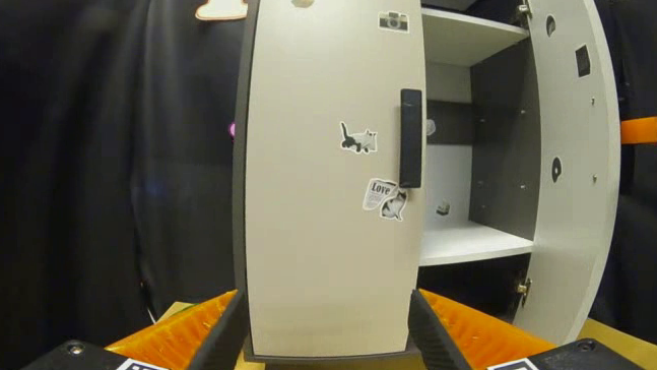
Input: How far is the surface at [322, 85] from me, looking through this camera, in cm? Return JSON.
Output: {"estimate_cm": 41.5}
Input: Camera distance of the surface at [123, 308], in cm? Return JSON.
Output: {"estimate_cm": 71.7}
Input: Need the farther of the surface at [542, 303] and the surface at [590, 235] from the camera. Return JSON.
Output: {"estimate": "surface at [542, 303]"}
